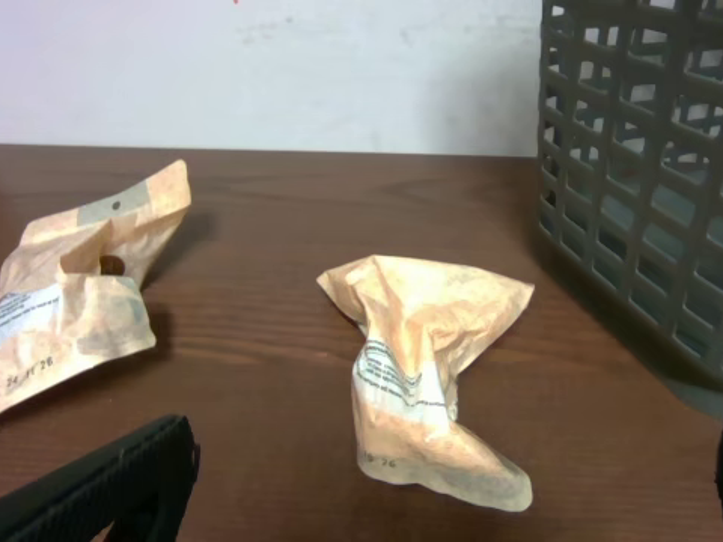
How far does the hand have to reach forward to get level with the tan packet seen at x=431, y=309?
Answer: ~0.186 m.
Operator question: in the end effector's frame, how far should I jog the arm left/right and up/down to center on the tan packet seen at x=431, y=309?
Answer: Right 0.003 m; down 0.079 m.
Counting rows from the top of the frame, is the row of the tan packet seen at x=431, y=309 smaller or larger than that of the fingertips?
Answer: Smaller.
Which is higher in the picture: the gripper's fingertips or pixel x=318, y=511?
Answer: The gripper's fingertips.
